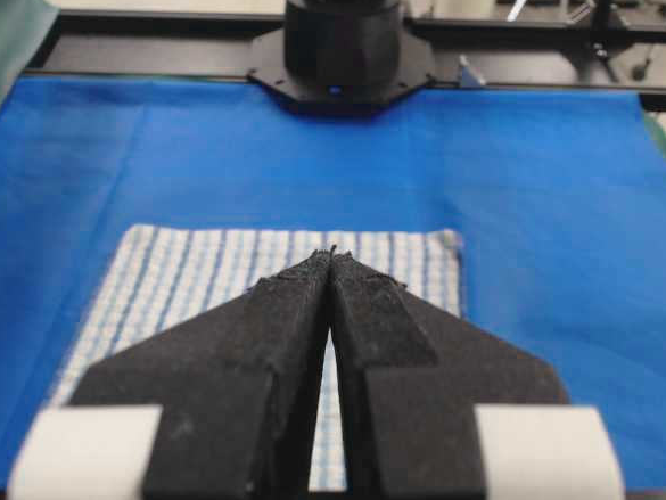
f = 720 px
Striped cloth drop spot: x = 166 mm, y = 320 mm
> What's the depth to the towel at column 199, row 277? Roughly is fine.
About 548 mm
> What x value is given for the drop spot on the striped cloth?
The x value for the drop spot is 166 mm.
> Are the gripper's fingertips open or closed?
Closed, or nearly so
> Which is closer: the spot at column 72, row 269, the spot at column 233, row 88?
The spot at column 72, row 269
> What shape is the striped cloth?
Roughly rectangular
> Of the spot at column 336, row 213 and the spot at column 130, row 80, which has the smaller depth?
The spot at column 336, row 213
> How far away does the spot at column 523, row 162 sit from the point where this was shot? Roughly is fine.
About 663 mm
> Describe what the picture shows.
A black gripper with white patches on its fingers is held over a striped cloth lying on a blue covering, with a dark mount on a black rail behind.
